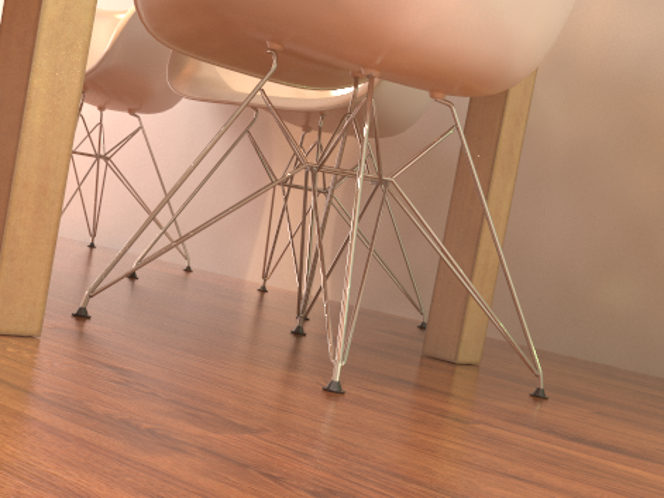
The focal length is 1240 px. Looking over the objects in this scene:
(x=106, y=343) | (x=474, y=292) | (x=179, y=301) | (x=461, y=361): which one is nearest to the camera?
(x=106, y=343)

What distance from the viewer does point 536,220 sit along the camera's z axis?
2.96 metres

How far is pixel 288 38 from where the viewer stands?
5.62ft

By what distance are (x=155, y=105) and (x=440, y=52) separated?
190cm

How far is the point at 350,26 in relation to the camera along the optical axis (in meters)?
1.60

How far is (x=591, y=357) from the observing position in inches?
111

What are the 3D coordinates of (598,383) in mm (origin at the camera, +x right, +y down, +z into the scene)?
(485, 245, 2282)

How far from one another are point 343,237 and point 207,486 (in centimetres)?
248

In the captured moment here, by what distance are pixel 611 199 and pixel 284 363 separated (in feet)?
4.54

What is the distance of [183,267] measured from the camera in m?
3.60

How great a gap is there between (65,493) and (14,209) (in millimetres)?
708

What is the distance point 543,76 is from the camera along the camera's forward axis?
299 cm

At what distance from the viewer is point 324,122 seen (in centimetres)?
280

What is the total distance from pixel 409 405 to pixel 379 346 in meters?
0.72

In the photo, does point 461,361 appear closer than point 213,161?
Yes

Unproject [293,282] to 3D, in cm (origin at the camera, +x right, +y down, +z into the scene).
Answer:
(-11, 9, 343)

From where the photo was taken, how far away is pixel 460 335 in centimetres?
213

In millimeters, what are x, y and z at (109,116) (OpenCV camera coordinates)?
(-719, -426, 4008)

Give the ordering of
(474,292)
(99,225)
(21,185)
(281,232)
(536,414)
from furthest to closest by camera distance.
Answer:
(99,225)
(281,232)
(474,292)
(536,414)
(21,185)

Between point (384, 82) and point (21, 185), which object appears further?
point (384, 82)

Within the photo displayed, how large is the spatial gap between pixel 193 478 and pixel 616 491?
1.50 ft

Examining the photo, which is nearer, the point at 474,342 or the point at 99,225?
the point at 474,342

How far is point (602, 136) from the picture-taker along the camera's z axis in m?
2.87
